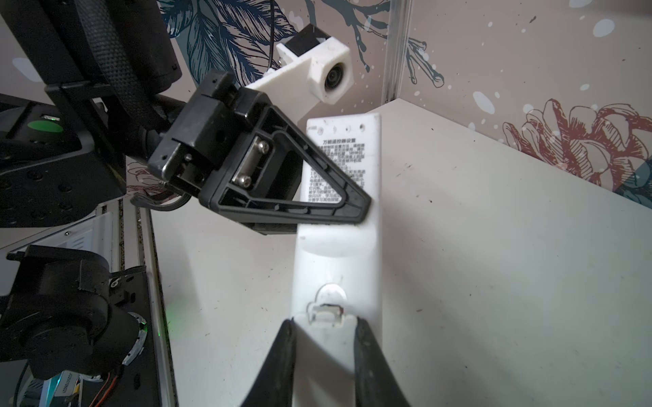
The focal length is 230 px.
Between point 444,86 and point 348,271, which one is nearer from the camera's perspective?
point 348,271

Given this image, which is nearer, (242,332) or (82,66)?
(82,66)

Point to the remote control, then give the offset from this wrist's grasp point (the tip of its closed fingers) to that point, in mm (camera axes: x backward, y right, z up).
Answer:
[339,260], offset (-25, 8, 21)

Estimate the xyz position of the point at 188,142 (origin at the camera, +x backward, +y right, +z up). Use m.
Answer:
(-0.111, -0.066, 0.026)

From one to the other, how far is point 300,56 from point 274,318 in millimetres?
285

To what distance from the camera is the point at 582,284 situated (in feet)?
0.991

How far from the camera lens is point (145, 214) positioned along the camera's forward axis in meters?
0.450

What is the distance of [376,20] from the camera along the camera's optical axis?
0.600m

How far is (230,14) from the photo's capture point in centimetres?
43.0

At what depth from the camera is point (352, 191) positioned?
0.402 ft

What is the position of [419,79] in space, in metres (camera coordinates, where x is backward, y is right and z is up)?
(-0.663, 0.273, 0.327)

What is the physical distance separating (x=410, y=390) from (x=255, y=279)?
233 mm

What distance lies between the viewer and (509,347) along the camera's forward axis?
26.3cm

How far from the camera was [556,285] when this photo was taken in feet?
0.997

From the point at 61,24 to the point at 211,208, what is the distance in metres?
0.114

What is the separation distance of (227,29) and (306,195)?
467 millimetres

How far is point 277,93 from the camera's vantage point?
0.161m
